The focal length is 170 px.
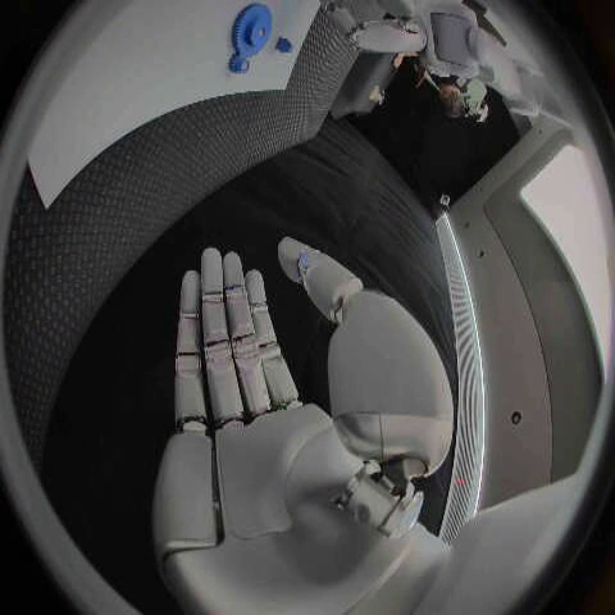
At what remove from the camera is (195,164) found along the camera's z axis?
19.5 cm

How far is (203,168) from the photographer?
215mm

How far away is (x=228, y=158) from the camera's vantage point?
0.844 ft

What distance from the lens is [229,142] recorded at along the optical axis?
23.3cm

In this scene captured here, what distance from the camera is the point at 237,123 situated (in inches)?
8.46

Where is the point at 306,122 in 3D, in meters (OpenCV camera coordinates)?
(0.015, -0.478, 0.438)

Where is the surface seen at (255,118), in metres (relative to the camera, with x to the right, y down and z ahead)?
(-0.086, -0.281, 0.242)

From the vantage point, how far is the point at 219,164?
9.73 inches

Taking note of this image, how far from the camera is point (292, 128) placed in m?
0.394

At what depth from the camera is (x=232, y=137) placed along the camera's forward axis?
22.9cm

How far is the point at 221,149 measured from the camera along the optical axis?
224 mm

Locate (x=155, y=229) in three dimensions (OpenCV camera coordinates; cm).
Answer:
(-21.5, -9.1, 19.1)
